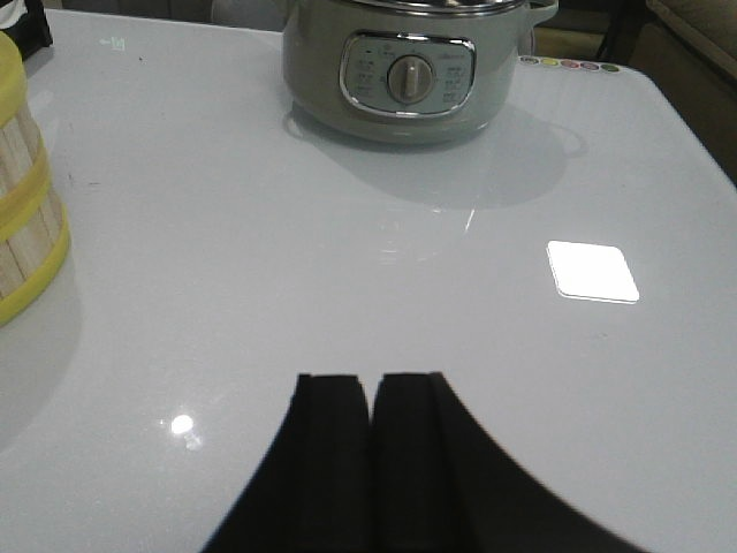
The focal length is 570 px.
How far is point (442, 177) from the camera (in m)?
0.548
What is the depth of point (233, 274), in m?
0.422
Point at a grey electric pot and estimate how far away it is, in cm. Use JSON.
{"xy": [387, 72], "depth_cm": 50.0}
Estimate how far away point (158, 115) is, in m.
0.592
